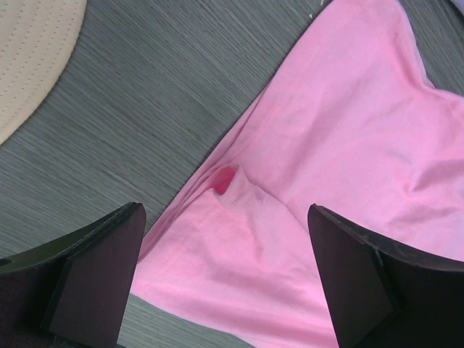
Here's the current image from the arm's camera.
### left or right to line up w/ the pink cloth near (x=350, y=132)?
Right

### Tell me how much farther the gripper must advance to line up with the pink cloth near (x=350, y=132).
11.7 centimeters

